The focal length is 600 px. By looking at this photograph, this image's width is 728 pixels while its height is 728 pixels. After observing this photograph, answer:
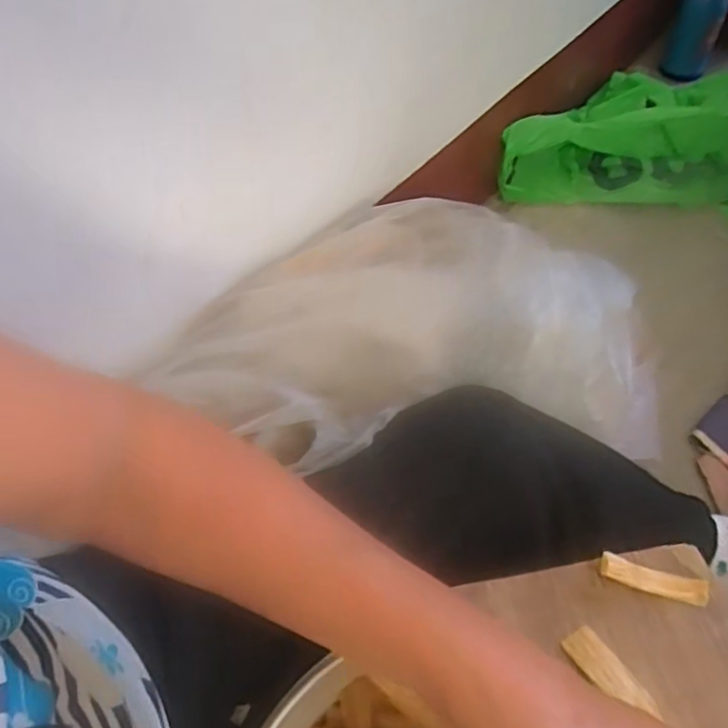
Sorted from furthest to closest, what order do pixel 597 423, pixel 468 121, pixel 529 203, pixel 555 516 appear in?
pixel 529 203 → pixel 468 121 → pixel 597 423 → pixel 555 516

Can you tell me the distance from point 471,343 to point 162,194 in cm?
27.8

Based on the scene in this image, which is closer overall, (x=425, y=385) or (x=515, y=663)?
(x=515, y=663)

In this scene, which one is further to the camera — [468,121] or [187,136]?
[468,121]

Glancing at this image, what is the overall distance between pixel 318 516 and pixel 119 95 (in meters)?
0.282

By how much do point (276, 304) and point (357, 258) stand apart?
0.357 ft

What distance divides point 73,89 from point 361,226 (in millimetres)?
368

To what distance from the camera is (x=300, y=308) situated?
0.513 meters

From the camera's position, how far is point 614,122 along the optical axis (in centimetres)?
95.9

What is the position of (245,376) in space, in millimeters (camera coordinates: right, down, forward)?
(-89, 9, 449)

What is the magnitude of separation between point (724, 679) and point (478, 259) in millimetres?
375

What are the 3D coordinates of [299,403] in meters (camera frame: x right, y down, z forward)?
(-0.047, 0.028, 0.438)

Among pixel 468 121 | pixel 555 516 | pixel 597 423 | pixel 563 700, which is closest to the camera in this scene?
pixel 563 700

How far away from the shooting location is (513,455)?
435mm

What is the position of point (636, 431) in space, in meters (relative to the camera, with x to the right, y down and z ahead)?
(0.252, 0.061, 0.587)

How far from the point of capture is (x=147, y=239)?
493 millimetres

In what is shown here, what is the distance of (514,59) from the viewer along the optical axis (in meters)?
0.839

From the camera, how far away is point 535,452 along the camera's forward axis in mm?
438

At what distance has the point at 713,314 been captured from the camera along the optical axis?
34.05 inches

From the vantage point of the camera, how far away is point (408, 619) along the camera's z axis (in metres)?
0.261

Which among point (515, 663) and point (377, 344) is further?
point (377, 344)

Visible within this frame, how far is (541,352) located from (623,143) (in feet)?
2.208

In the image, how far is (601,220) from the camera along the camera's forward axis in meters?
0.994
